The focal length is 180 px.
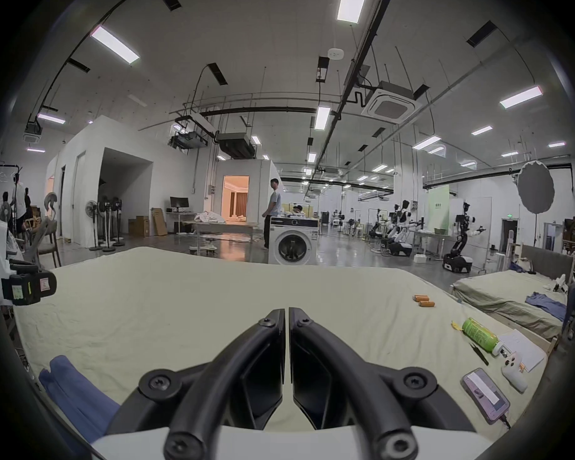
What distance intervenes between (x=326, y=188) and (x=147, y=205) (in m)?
7.22

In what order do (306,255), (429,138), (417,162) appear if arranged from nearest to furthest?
(306,255) < (429,138) < (417,162)

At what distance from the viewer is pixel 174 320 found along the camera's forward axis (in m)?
0.40

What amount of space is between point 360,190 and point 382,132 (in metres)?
3.12

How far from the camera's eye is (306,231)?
2.11 metres

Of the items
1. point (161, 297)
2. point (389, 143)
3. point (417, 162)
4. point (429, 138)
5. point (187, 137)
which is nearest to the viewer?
point (161, 297)

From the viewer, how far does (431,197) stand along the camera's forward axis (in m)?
4.34

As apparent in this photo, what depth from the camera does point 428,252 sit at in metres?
4.54

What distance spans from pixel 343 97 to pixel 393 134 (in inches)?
131.75

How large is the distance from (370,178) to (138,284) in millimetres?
9227

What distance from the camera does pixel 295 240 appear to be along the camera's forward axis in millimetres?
2217

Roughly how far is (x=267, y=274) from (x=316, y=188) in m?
7.63

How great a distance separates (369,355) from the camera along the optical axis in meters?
0.32

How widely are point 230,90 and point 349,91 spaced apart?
4354 mm

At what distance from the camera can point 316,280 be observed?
82.7 cm

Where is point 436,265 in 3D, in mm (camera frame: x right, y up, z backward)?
(3521, -828, -3195)

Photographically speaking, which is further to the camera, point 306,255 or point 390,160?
point 390,160

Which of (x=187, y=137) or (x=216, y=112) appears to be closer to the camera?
(x=216, y=112)

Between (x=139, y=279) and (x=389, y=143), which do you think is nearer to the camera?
(x=139, y=279)

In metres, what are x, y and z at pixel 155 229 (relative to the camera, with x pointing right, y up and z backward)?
(-4.108, 0.041, -4.595)

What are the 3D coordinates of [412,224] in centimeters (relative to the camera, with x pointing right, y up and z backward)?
(342.3, 17.3, -410.9)

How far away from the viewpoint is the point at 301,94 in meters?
5.01

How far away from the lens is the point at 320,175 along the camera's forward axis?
26.771 ft
